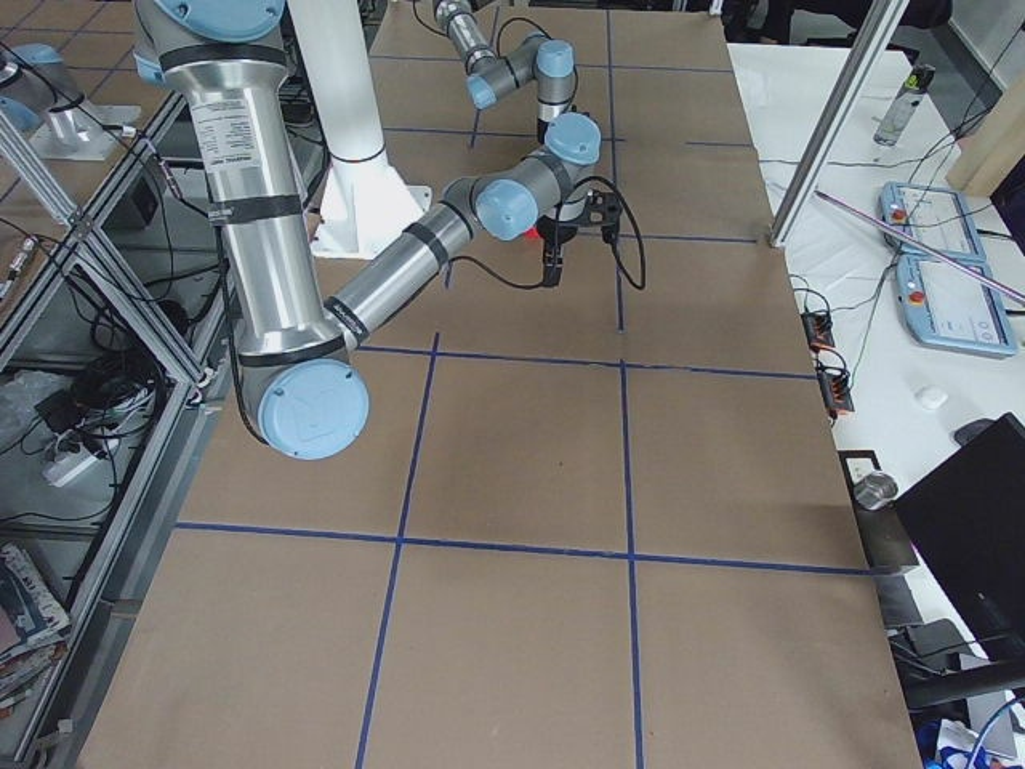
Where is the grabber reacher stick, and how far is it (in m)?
(1014, 293), 1.417 m
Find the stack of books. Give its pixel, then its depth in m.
(34, 628), 1.530 m
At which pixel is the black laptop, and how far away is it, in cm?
(966, 516), 85.5 cm
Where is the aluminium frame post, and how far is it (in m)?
(883, 28), 1.016 m
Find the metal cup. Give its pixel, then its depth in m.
(875, 489), 1.093 m
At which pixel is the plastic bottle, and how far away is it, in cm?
(918, 82), 170.7 cm
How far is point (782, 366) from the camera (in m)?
1.237
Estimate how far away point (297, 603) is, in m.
0.964
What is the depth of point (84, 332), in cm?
220.6
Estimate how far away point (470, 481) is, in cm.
108.6
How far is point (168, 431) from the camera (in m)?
1.996
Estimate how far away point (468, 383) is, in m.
1.214
